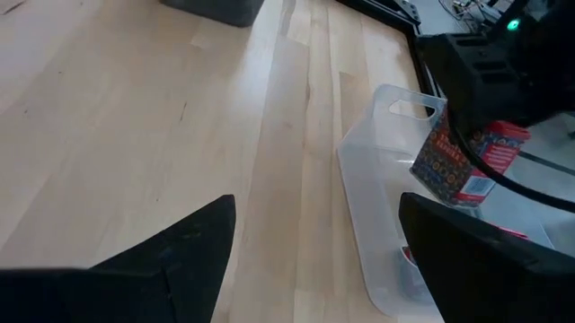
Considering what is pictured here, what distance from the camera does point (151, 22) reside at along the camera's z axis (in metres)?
0.315

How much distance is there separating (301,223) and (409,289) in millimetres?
111

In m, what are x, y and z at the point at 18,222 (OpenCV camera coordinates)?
(-0.168, 0.037, 0.182)

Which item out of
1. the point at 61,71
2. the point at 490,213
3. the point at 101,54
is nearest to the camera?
the point at 61,71

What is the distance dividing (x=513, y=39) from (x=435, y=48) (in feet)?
0.195

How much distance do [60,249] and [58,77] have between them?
0.146 metres

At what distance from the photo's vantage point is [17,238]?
0.583ft

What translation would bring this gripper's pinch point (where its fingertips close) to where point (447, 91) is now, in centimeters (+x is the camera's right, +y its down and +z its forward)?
(9.5, -6.6, 8.5)

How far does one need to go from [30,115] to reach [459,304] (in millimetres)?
285

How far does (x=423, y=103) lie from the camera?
0.303 meters

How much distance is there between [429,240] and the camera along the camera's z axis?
8.8cm

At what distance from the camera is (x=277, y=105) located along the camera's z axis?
0.321 meters

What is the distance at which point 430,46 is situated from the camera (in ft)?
0.665

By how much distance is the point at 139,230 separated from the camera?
206mm

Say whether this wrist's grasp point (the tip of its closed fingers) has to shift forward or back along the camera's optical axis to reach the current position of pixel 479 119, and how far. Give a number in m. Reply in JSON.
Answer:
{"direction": "forward", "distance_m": 0.087}

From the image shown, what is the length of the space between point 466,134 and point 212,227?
242mm

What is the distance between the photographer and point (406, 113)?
40.8 centimetres

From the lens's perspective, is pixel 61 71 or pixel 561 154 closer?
pixel 61 71

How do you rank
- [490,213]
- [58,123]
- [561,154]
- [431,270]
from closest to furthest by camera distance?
[431,270] → [58,123] → [490,213] → [561,154]

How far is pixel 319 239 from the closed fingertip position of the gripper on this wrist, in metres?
0.155

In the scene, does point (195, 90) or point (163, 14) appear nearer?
point (195, 90)

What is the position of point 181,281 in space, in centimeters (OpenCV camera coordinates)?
(-2.5, 2.8, 6.8)

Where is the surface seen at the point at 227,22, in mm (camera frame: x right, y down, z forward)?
(-73, -169, 355)

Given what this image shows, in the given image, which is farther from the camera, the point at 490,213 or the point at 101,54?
the point at 490,213

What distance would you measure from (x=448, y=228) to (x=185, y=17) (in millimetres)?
360

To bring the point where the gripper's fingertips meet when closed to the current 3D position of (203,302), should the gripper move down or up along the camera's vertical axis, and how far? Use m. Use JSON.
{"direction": "down", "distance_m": 0.020}

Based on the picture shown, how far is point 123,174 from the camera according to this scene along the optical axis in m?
0.221
